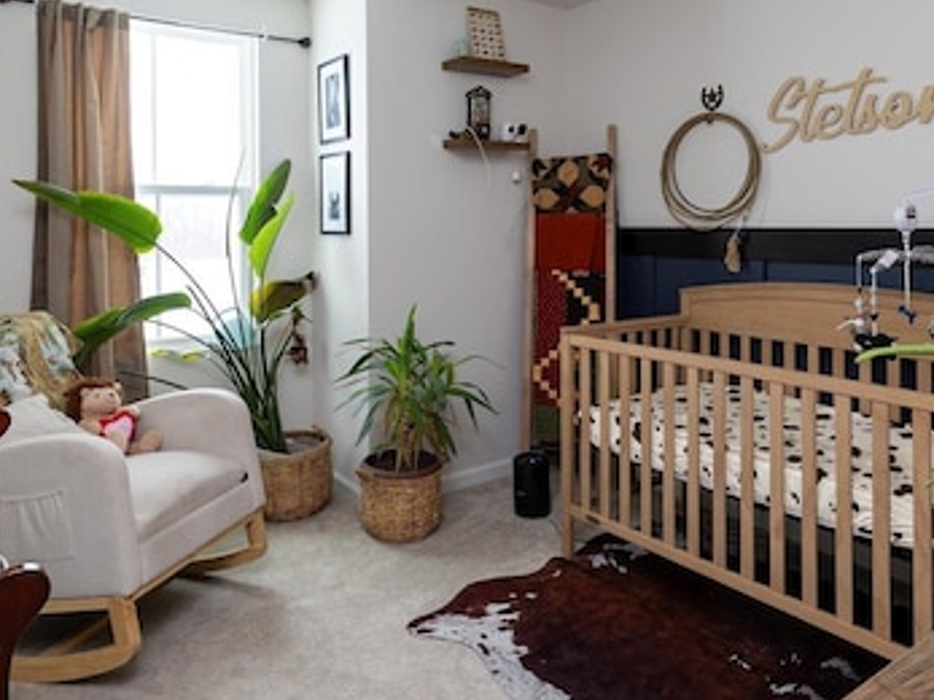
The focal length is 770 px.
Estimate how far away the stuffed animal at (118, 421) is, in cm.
260.5
